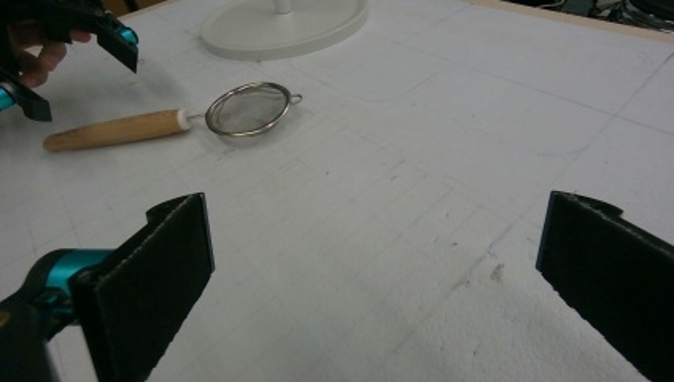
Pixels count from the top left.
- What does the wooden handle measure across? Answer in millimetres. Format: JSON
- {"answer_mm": 20}
